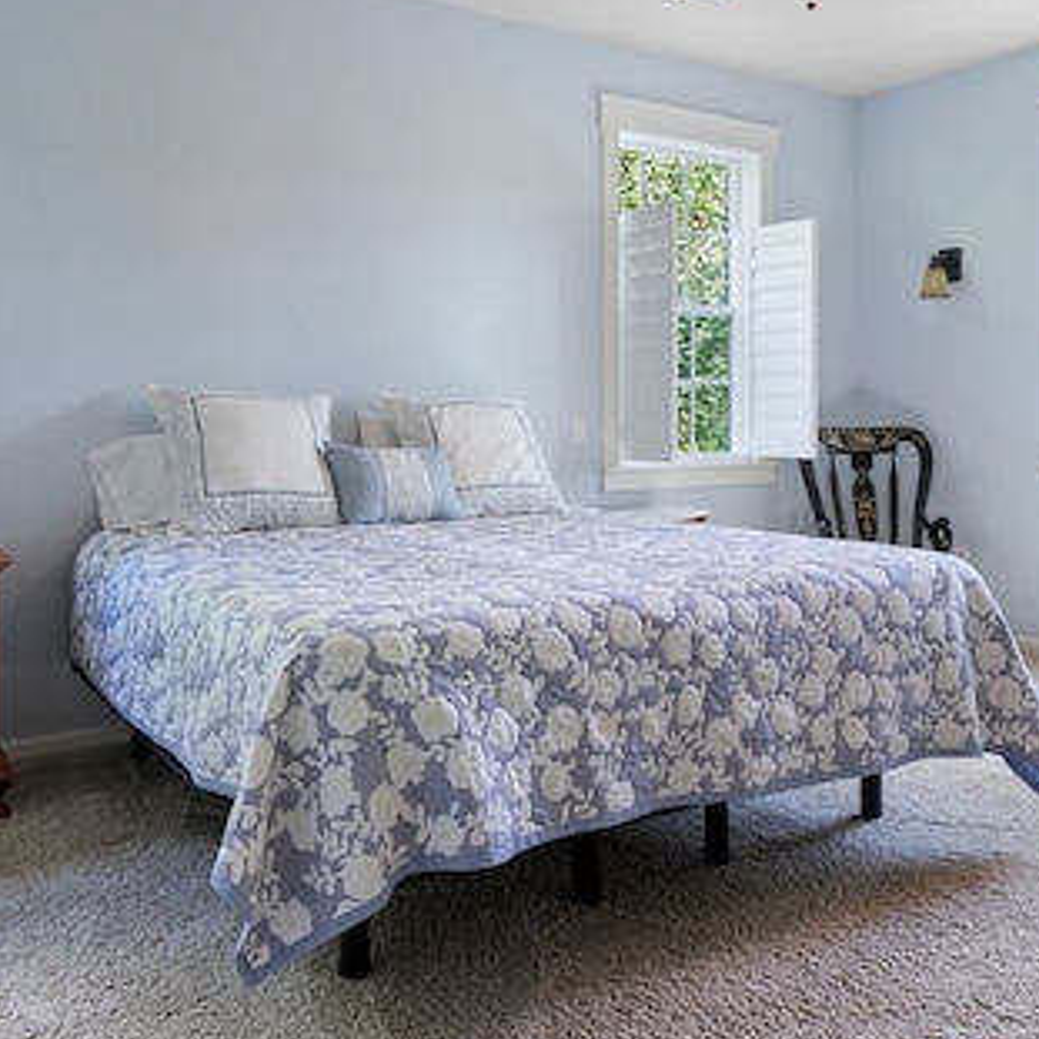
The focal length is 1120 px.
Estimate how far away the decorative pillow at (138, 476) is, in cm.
361.5
